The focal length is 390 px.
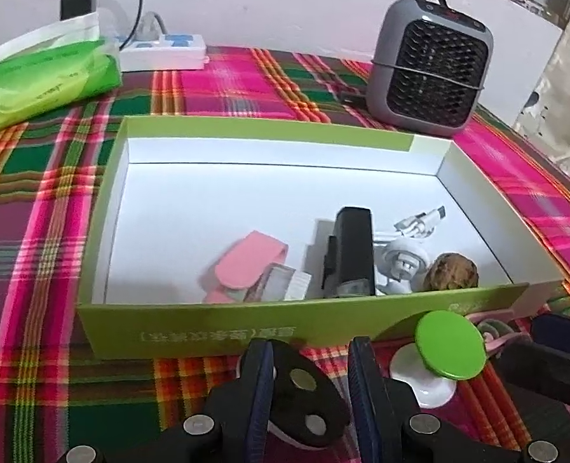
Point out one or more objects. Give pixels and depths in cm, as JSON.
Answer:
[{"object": "black disc", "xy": [307, 406], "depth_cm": 12.4}, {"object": "green-walled cardboard box", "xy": [246, 320], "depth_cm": 13.7}]

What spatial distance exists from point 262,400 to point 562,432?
6.53 inches

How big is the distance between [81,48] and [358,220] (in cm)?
29.2

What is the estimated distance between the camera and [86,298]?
13.0 cm

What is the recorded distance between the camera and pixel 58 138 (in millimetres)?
257

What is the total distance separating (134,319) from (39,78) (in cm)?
27.1

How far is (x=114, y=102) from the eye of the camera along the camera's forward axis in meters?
0.31

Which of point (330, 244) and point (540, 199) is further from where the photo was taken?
point (540, 199)

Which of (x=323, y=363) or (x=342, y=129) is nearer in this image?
(x=323, y=363)

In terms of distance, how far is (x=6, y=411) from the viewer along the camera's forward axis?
4.43 inches

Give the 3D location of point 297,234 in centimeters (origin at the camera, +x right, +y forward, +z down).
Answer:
(0.7, 21.8, 0.2)

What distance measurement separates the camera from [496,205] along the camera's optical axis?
238mm

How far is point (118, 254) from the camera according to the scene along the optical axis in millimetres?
183

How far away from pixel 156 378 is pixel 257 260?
65 mm

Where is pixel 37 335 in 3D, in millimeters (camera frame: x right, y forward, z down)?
(-109, 142, 44)

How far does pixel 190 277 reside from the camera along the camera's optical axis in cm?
18.2

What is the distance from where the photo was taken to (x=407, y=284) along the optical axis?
0.20 m

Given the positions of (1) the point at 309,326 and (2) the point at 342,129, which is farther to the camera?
(2) the point at 342,129
